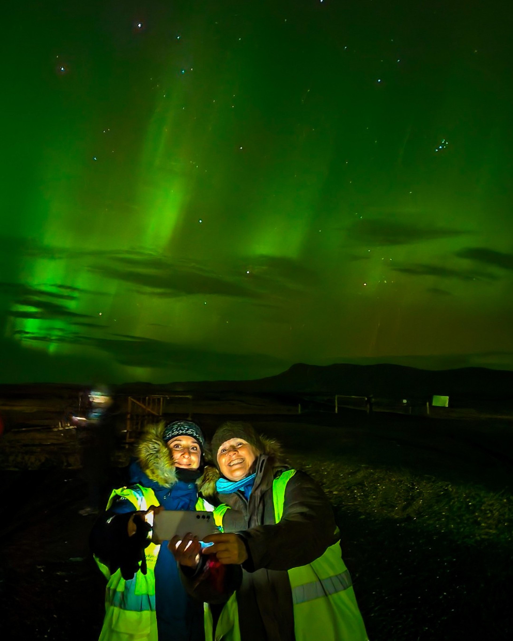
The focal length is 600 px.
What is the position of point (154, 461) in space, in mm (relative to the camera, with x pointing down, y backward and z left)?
(734, -3094, 531)

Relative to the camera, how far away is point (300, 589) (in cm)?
256

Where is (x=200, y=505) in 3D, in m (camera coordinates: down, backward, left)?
(0.96, -3.09, 0.29)

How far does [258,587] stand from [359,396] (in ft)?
94.1

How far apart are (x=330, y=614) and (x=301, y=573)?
8.5 inches

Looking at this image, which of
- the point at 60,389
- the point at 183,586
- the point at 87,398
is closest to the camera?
the point at 183,586

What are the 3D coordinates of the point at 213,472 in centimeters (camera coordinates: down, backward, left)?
(80, -314, 23)

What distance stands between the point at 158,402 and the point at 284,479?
1609 cm

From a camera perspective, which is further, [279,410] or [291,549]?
[279,410]

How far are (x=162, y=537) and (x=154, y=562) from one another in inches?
14.0

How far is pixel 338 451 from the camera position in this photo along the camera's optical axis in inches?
691

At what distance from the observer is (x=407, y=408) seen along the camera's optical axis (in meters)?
27.9

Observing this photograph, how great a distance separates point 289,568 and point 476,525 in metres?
8.25

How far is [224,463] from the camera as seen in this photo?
9.85ft

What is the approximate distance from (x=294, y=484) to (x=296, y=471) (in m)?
0.11

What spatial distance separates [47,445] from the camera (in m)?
17.4

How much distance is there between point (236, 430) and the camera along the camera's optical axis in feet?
9.93

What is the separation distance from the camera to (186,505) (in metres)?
3.08

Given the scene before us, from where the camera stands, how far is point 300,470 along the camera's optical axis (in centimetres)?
278

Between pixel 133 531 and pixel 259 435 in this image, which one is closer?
pixel 133 531

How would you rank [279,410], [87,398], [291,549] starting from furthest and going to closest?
[279,410] → [87,398] → [291,549]

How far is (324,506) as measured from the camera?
2.59 meters

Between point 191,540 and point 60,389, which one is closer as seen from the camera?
point 191,540
